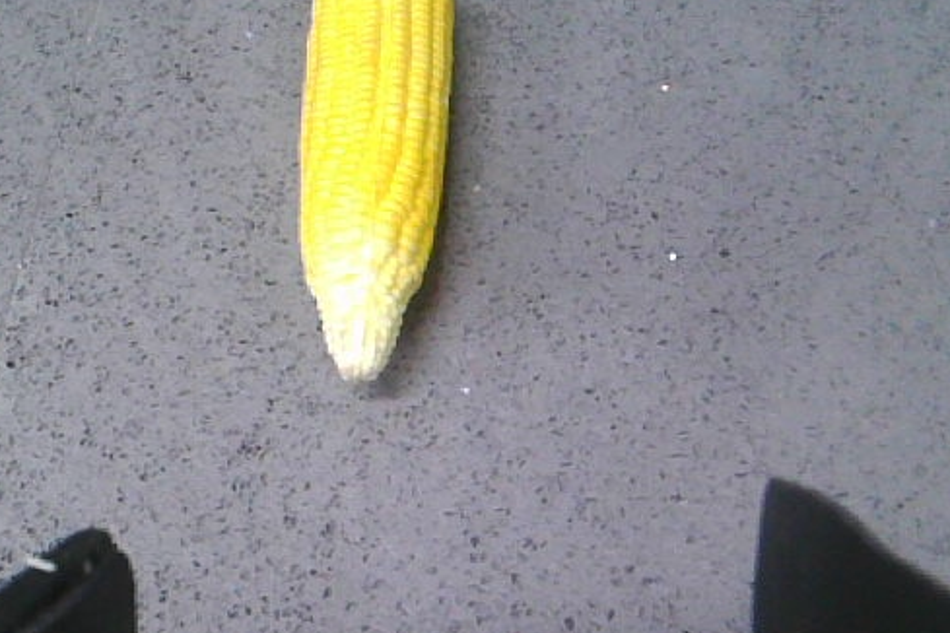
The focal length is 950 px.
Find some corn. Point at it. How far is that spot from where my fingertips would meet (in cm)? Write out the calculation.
Where the fingertips would meet: pixel (457, 591), depth ~ 11.7 cm
Corn: pixel (381, 35), depth ~ 31.9 cm
Ahead = object depth - fingertip depth = 31.9 - 11.7 = 20.2 cm
Right of the fingertips ~ -2.0 cm
Down from the fingertips ~ -12.9 cm
Straight-line distance = sqrt(ahead**2 + right**2 + down**2) = sqrt(20.2**2 + (-2.0)**2 + (-12.9)**2) = 24.1 cm
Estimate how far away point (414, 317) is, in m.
0.312
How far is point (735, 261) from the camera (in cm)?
32.3
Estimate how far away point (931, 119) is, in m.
0.358
